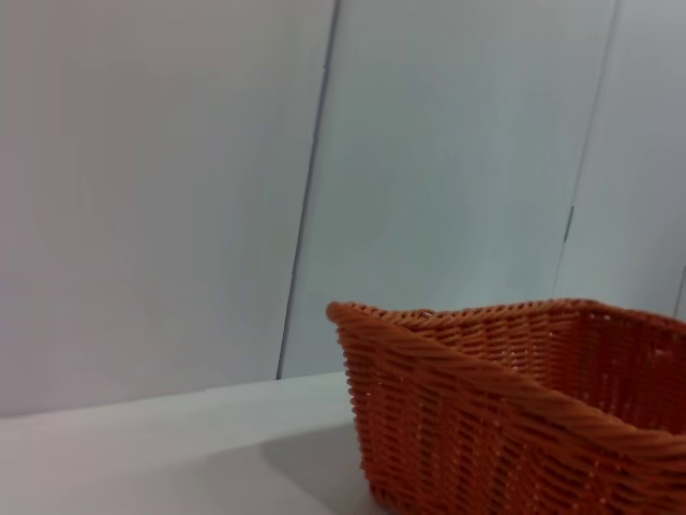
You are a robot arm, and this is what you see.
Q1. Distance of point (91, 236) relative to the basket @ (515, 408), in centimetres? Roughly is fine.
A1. Approximately 30 cm.

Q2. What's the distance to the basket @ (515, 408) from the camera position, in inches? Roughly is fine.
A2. Approximately 13 in.

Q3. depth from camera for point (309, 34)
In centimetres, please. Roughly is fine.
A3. Approximately 52 cm.

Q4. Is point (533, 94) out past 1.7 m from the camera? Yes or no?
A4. No.

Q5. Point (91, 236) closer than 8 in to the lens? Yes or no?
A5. No.

